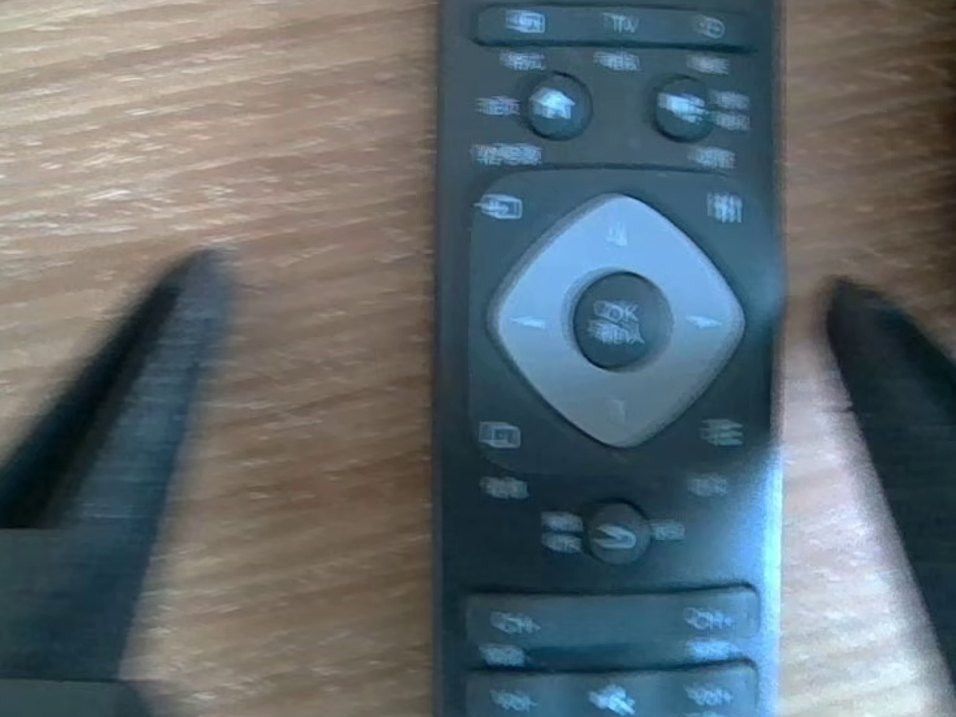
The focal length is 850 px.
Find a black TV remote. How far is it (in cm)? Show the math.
Position in the image: (605, 167)
Opposite edges: (437, 299), (782, 303)
Size in pixels = sqrt((782 - 437)**2 + (303 - 299)**2) = 345 px
Actual size ~ 4.8 cm
Depth = focal length * actual size / size in pixels = 850 * 4.8 / 345 = 11.8 cm
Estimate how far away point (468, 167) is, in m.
0.119
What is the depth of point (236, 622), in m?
0.147
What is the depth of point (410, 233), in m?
0.152
